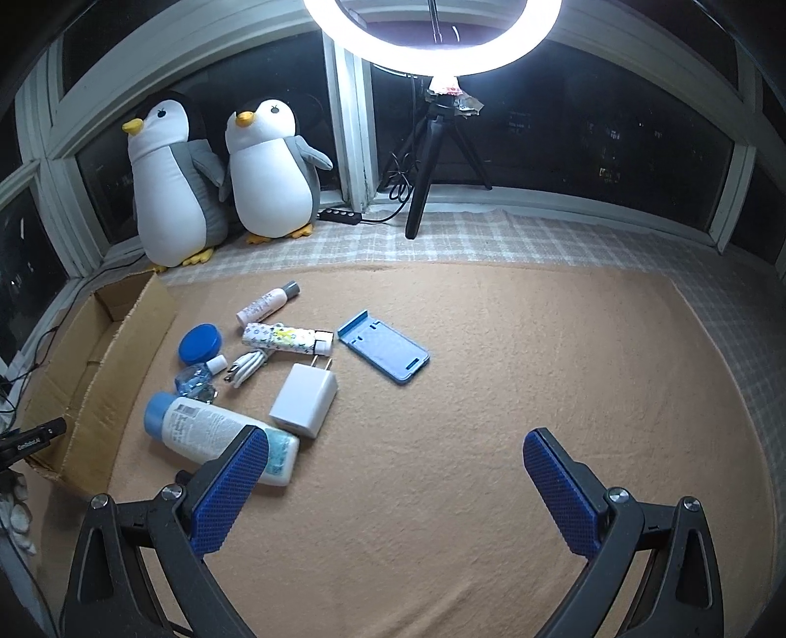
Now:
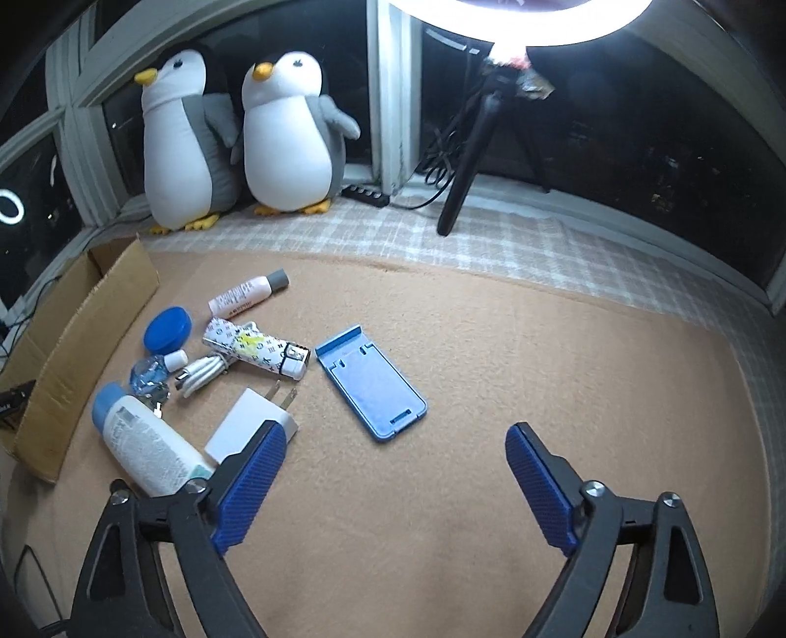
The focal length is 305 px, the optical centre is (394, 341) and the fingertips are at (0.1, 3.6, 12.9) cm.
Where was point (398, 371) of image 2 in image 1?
[403, 336]
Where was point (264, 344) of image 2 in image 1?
[296, 334]
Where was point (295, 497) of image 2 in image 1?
[348, 437]
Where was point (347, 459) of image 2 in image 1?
[381, 401]
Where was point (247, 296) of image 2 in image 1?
[270, 304]
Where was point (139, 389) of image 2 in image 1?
[187, 394]
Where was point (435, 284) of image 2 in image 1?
[414, 274]
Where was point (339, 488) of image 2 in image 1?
[380, 422]
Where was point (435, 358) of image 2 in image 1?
[426, 324]
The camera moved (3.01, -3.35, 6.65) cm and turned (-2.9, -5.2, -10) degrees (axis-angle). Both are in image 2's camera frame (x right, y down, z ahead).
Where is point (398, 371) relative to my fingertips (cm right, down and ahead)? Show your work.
In image 1: (403, 336)
Lens distortion: small
Corrected for the turn = (403, 336) rotated by (2.9, 5.2, 10) degrees = (433, 325)
Shift in y = 325 - 371 = -46 px
Pixels from centre = 325 - 341 = -16 px
Depth = (focal length * move down - pixels from centre * move ahead) / shift = (305 * (-3.35) - (-16) * 6.65) / (-46) = (-1021.75 - (-106.4)) / (-46) = -915.35 / (-46) = 19.9 cm
Right of the camera = (x - centre x) * depth / focal length = (398 - 394) * 19.9 / 305 = 0.3 cm
Down from the camera = (y - centre y) * depth / focal length = (371 - 341) * 19.9 / 305 = 2.0 cm
Offset = (right, down, depth) - fingertips = (0.3, 2.0, 19.9) - (0.1, 3.6, 12.9) = (0.2, -1.6, 7.0) cm
If I closed now, would that point be between the fingertips? no
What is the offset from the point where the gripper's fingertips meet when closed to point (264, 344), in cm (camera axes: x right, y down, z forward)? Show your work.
In image 1: (296, 334)
Lens distortion: too large to triangulate
Estimated depth ~ 19.0 cm
Right of the camera ~ -8.7 cm
Down from the camera ~ 0.2 cm
Offset = (right, down, depth) - fingertips = (-8.7, 0.2, 19.0) - (0.1, 3.6, 12.9) = (-8.8, -3.4, 6.1) cm
If I closed now, would that point be between the fingertips? no
